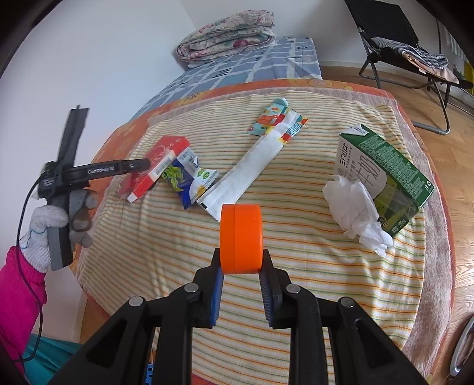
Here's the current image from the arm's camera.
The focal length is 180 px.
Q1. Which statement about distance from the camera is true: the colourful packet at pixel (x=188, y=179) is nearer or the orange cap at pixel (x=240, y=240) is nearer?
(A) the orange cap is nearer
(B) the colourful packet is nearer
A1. A

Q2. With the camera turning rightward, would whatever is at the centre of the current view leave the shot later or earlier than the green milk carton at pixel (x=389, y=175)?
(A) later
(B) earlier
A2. B

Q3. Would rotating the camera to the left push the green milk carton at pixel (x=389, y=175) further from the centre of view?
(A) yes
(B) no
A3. A

